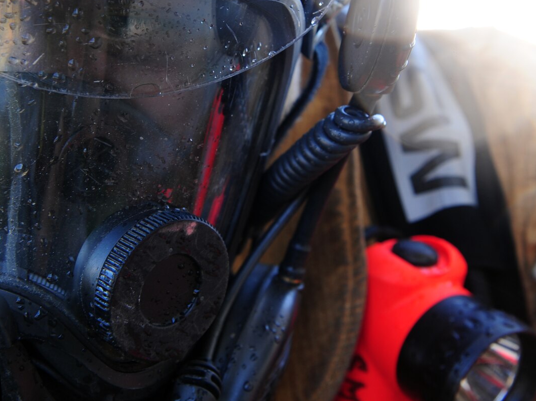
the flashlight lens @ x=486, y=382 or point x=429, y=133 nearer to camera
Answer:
the flashlight lens @ x=486, y=382
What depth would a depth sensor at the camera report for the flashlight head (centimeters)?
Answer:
about 44.6 cm
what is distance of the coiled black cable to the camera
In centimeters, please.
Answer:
about 43.2 cm
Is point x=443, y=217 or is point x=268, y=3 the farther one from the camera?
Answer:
point x=443, y=217
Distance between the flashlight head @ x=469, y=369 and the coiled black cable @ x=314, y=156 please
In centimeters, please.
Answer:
about 12.0 cm
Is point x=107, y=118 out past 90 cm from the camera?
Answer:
no
